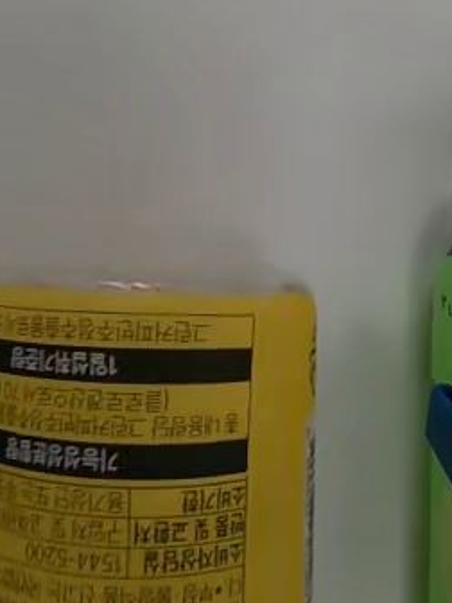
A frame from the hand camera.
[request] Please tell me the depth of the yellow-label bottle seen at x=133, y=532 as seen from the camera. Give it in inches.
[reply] Its depth is about 4.0 in.
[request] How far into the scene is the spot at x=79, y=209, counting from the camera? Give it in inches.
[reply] The depth is 6.2 in.
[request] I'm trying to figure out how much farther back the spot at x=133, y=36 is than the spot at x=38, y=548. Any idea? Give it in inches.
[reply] The spot at x=133, y=36 is 2.3 in farther back.
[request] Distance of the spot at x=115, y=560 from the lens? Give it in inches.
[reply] 4.0 in from the camera.
